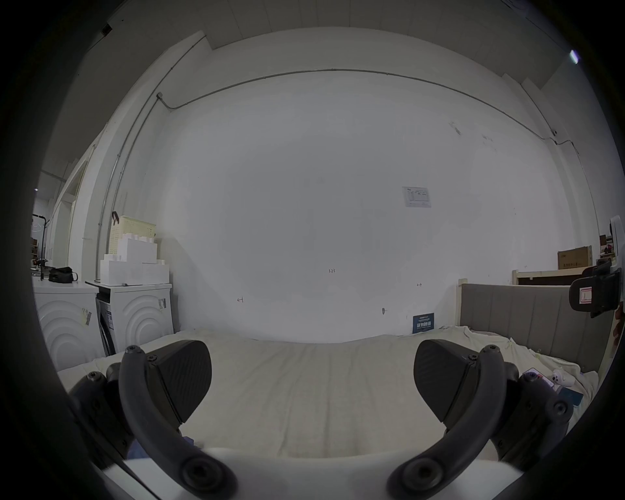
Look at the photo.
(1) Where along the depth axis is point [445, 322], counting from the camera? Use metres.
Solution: That's 1.07 m.
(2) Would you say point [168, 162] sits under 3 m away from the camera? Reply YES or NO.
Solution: YES.
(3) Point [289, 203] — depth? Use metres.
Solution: The depth is 1.26 m.
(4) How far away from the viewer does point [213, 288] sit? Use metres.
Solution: Maybe 1.23 m.
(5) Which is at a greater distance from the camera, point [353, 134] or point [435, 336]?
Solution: Point [353, 134] is farther.
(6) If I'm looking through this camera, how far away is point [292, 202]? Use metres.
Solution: That's 1.26 m.
